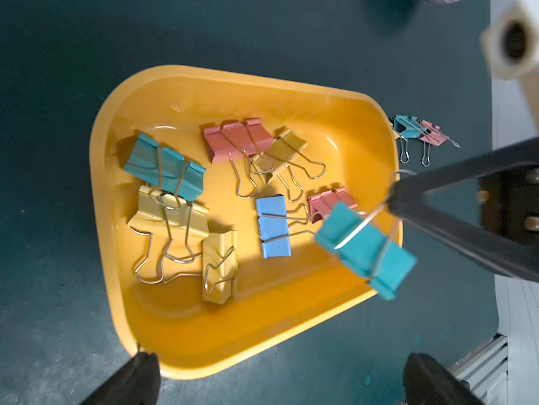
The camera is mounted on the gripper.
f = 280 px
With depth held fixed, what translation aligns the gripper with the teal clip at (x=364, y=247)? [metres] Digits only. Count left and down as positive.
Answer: -0.040, -0.012
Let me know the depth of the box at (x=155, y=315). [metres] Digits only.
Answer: 0.195
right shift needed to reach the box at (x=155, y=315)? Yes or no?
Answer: No
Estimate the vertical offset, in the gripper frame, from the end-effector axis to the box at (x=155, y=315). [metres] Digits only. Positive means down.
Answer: 0.061
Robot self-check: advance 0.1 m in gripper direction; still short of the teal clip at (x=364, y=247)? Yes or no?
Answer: No
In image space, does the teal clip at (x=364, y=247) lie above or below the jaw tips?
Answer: Above
